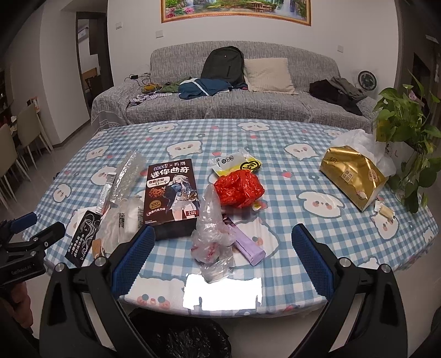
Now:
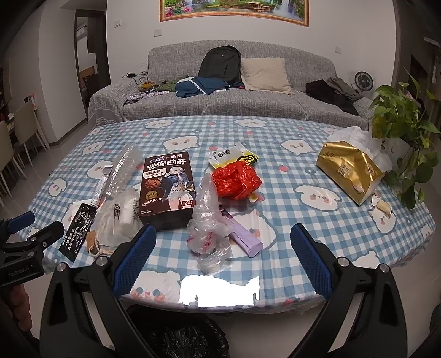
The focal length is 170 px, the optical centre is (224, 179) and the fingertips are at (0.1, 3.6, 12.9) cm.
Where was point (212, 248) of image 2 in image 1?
[215, 257]
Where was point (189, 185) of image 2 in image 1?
[193, 195]
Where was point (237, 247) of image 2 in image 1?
[240, 256]
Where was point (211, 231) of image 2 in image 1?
[215, 242]
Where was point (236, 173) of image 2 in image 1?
[239, 182]
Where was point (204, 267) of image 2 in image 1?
[208, 276]
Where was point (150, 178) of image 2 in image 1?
[153, 187]
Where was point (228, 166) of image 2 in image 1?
[231, 175]
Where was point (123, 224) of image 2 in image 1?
[128, 233]
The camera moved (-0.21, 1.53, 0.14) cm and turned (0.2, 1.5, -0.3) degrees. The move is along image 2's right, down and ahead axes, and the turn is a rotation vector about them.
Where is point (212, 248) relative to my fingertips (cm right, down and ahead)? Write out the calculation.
In image 1: (215, 257)
Lens distortion: too large to triangulate
Depth ~ 20.9 cm
Right of the camera ~ -1.6 cm
Down from the camera ~ 9.0 cm
From the fingertips = (right, down, depth) - fingertips = (-1.6, 9.0, 20.9) - (0.1, 3.6, 12.9) = (-1.7, 5.4, 8.0) cm
Between the fingers? no
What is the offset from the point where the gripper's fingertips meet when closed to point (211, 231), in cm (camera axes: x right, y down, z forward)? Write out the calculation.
In image 1: (215, 242)
Lens distortion: small
Without the rotation = (215, 242) rotated by (-0.2, -1.5, 0.3) degrees = (210, 243)
Disparity in y = 243 - 231 = 12 px
Pixels from centre = 243 - 179 = 64 px
Depth = (focal length * move down - pixels from centre * move ahead) / disparity = (170 * 1.53 - 64 * 0.14) / 12 = (260.1 - 8.96) / 12 = 251.14 / 12 = 20.9 cm
Right of the camera ~ -1.7 cm
Down from the camera ~ 6.7 cm
From the fingertips = (right, down, depth) - fingertips = (-1.7, 6.7, 20.9) - (0.1, 3.6, 12.9) = (-1.8, 3.1, 8.0) cm
Between the fingers? no
